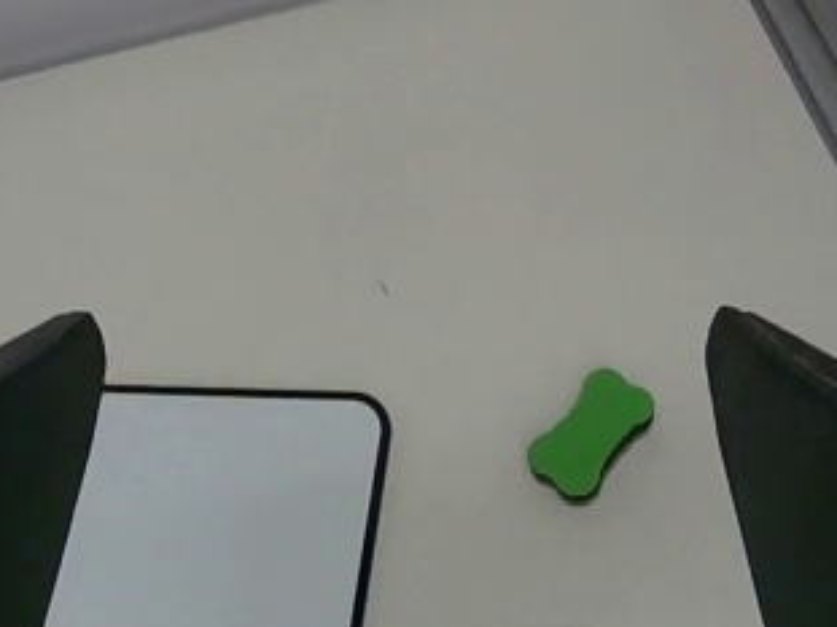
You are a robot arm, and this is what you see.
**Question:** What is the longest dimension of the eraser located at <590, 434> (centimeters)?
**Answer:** about 7.2 centimeters

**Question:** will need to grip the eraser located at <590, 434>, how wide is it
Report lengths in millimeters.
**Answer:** about 35 millimeters

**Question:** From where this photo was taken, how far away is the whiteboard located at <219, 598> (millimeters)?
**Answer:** about 555 millimeters

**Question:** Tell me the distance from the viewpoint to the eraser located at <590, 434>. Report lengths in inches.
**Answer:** about 22.1 inches

